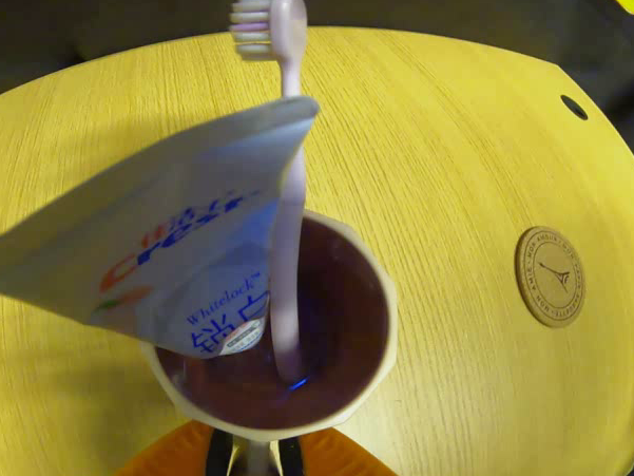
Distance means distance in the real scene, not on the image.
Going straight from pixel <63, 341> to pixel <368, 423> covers 19.4 cm.
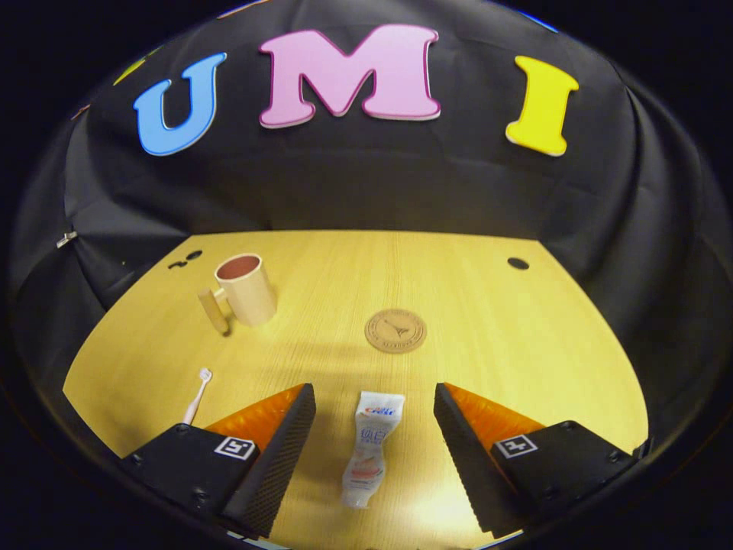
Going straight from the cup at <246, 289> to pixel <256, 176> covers 35.9 cm.
